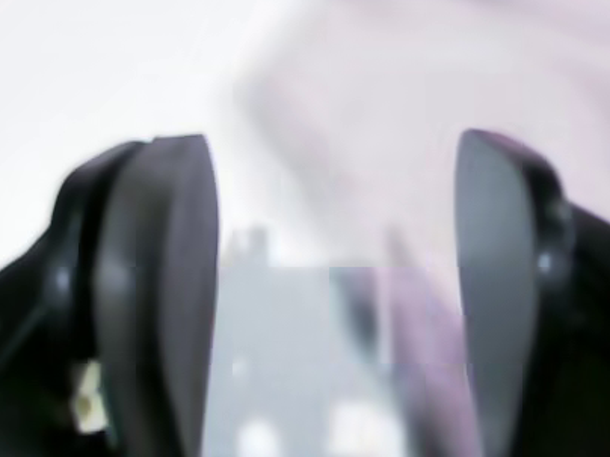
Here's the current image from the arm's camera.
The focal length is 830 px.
What distance separates the point at 189,64 from the camera?
25.3 cm or so.
camera to the point at 50,154 distance pls
Depth: 24.2 cm.
Find the depth of the point at 508,49.
Close to 27.2 cm.
Please report the distance between the lens and the point at 449,88.
That's 26.8 cm.
